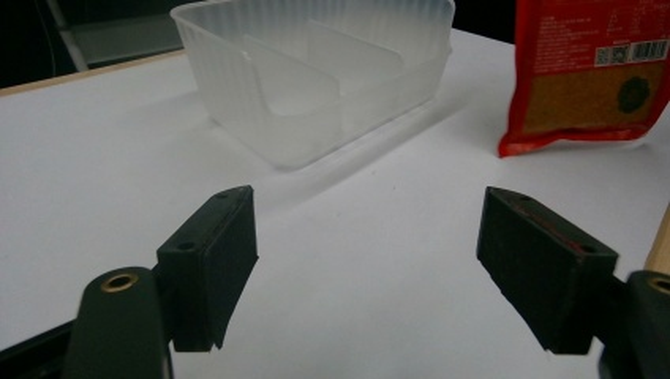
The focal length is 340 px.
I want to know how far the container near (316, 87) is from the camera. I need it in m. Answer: Roughly 0.273 m.
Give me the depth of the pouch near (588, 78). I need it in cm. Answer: About 27.6 cm from the camera.
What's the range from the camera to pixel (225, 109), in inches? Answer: Roughly 10.9 in.
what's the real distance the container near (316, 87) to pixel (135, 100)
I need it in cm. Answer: The distance is about 20.1 cm.
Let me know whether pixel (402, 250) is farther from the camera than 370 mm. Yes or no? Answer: No
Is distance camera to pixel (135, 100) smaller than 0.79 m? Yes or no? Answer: Yes
